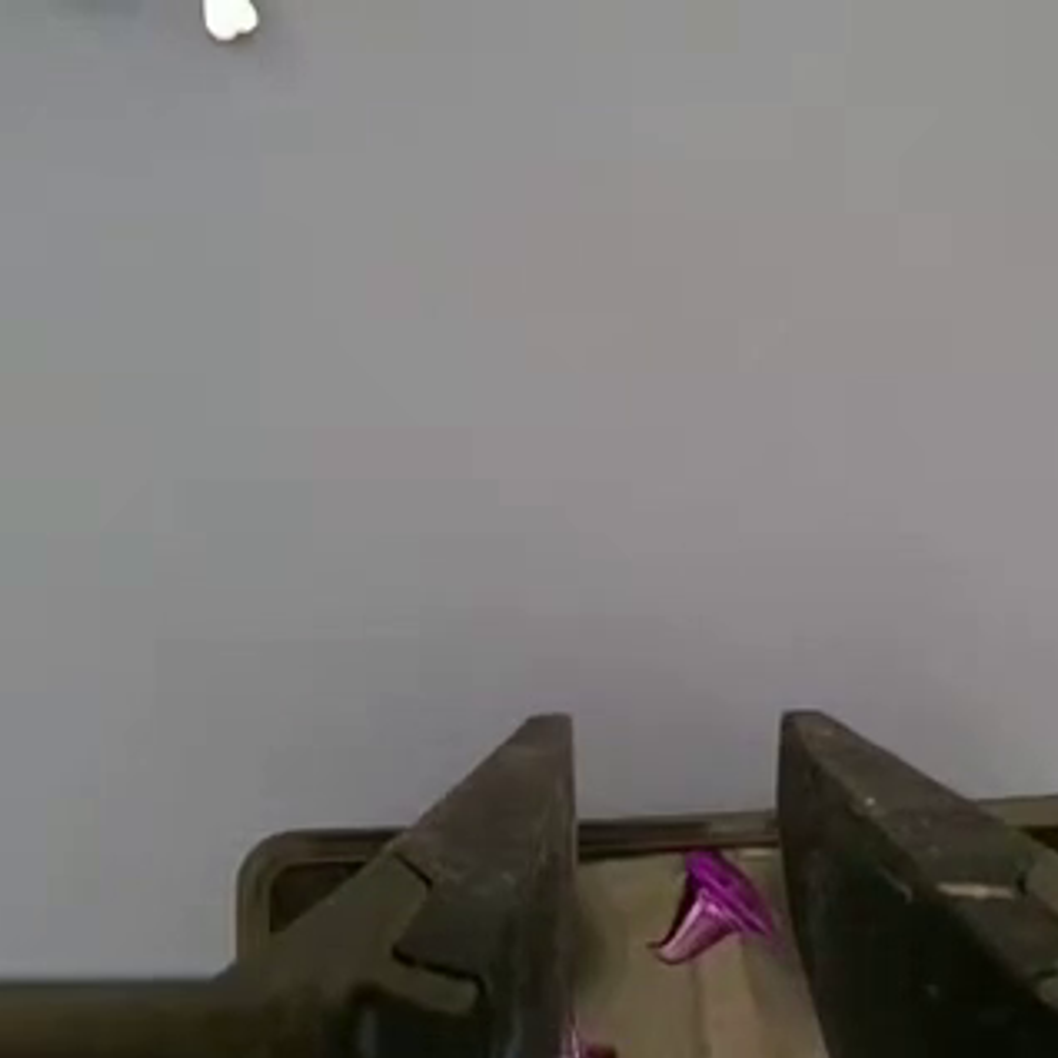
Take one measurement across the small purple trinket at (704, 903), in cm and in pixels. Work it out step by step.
Physical size ~ 1.8 cm
Edge pixels: (690, 852), (715, 942)
Apparent size = sqrt((715 - 690)**2 + (942 - 852)**2) = 93 px
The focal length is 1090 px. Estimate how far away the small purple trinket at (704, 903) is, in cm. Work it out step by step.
Depth = focal length * physical size / apparent size = 1090 * 1.8 / 93 = 21.1 cm
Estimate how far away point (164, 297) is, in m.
0.201
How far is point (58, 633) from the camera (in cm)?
19.6
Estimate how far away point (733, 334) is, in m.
0.215
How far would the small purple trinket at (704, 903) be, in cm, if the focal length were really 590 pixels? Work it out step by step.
Depth = focal length * physical size / apparent size = 590 * 1.8 / 93 = 11.4 cm
